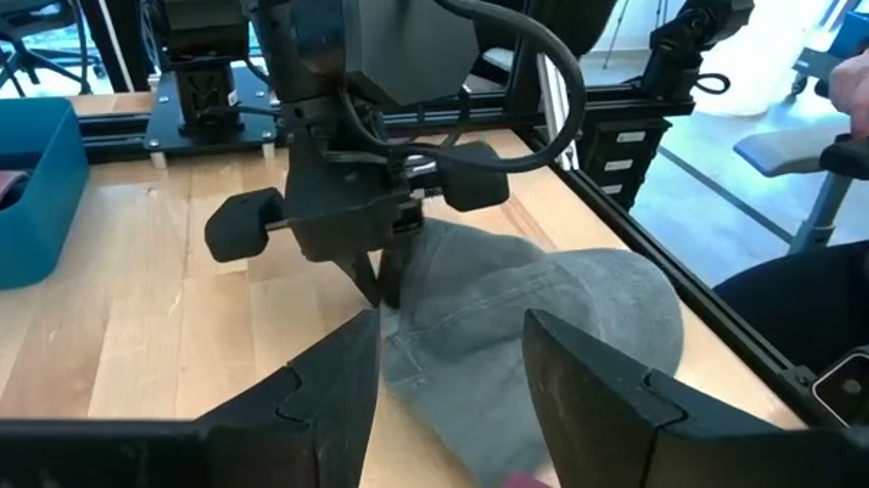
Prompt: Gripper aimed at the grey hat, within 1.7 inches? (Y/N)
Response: N

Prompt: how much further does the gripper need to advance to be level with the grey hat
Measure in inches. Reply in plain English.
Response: That'd be 5.2 inches.

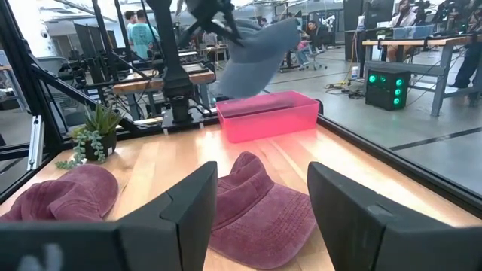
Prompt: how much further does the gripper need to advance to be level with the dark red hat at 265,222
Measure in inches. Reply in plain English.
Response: That'd be 5.7 inches.

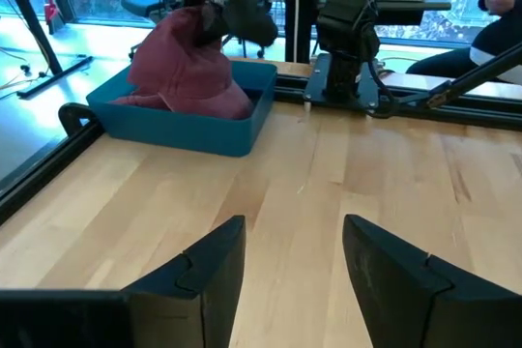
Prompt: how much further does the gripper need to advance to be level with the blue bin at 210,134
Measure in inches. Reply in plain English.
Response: That'd be 13.0 inches.

